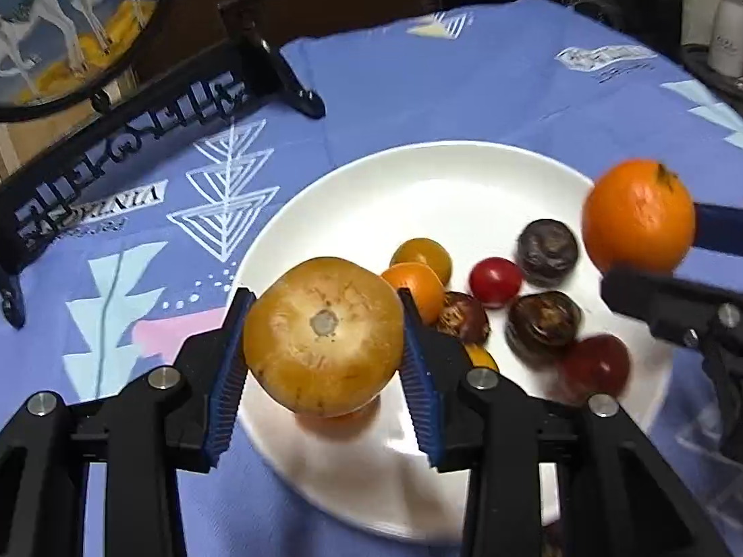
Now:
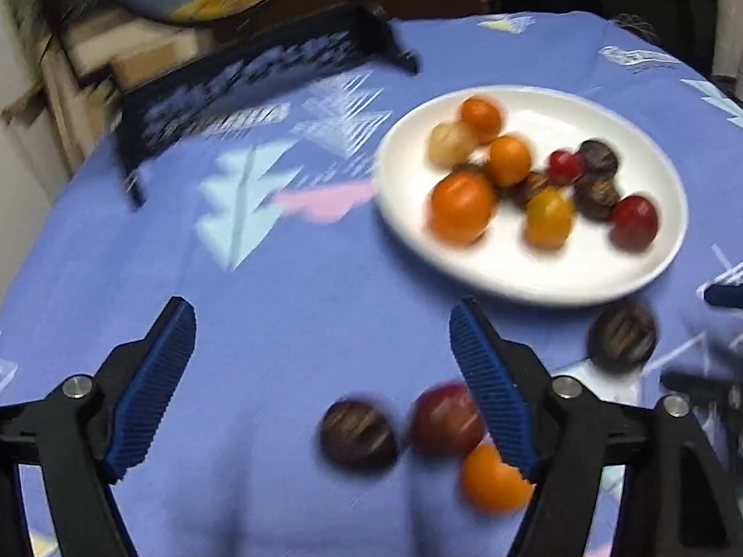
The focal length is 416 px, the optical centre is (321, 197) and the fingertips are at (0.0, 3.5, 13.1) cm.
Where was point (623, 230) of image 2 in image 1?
[578, 387]
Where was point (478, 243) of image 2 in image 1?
[365, 421]
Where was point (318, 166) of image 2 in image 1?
[184, 282]
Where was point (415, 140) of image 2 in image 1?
[296, 240]
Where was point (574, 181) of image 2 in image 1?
[510, 304]
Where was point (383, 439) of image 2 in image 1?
out of view
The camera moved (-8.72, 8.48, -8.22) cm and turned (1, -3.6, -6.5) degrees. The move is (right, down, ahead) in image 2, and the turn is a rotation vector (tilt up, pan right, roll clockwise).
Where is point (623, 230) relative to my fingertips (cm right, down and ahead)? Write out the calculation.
Match in image 1: (578, 387)
Lens distortion: too large to triangulate
Depth ≈ 22.8 cm
Right of the camera ≈ 20.5 cm
Down from the camera ≈ 2.2 cm
From the fingertips = (right, down, depth) − fingertips = (20.5, 2.2, 22.8) − (0.0, 3.5, 13.1) = (20.5, -1.3, 9.7) cm
Would closing now pinch that exact spot? no
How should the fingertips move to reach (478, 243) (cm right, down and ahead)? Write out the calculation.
Match in image 1: (365, 421)
Lens distortion: too large to triangulate
Depth ≈ 27.1 cm
Right of the camera ≈ 10.8 cm
Down from the camera ≈ 3.1 cm
From the fingertips = (right, down, depth) − fingertips = (10.8, 3.1, 27.1) − (0.0, 3.5, 13.1) = (10.8, -0.4, 14.0) cm
Would closing now pinch that exact spot? no
